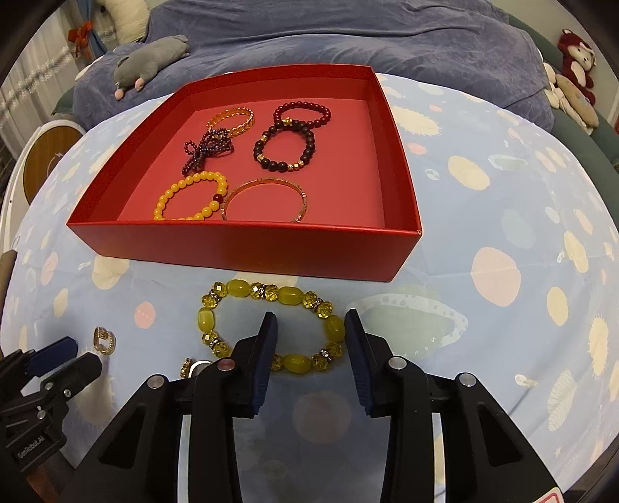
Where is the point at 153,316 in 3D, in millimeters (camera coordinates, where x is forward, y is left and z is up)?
(131, 103, -37)

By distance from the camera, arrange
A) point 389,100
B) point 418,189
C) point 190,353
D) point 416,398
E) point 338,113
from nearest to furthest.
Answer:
point 416,398 → point 190,353 → point 418,189 → point 338,113 → point 389,100

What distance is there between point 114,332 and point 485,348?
0.248 m

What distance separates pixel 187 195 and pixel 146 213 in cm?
4.3

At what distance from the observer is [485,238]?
145 mm

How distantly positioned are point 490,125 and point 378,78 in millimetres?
187

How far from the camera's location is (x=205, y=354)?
11.9 cm

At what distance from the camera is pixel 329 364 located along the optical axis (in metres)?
0.115

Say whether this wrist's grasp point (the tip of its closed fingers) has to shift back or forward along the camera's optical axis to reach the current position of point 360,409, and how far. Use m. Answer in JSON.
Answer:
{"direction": "back", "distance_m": 0.026}

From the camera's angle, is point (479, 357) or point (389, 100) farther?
point (389, 100)

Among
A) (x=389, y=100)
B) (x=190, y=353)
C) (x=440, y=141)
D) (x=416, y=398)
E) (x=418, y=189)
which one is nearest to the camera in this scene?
(x=416, y=398)

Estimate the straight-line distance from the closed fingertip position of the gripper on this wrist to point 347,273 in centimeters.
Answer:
3.5

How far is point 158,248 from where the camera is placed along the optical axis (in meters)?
0.127

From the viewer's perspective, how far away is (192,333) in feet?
0.411

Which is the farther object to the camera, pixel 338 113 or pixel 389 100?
pixel 389 100

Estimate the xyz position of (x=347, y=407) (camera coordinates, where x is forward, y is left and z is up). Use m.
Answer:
(0.104, -0.019, -0.074)

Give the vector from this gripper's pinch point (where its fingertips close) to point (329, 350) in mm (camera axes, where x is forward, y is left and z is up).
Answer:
(-13, -8, -9)

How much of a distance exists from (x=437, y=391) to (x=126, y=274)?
0.679 feet

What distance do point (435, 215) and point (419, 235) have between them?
0.270ft

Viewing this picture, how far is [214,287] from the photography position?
0.134 m

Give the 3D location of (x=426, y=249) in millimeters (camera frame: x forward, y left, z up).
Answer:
(143, -75, 7)

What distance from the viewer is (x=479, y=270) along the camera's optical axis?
0.438ft

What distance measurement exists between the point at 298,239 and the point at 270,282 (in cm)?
4.5

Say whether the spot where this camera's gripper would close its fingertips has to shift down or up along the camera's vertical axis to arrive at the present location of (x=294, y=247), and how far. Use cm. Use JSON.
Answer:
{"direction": "up", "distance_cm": 4.2}

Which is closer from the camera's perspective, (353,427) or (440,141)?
(353,427)

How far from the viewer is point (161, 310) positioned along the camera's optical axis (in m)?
0.133

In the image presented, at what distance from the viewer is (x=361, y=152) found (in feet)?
0.624
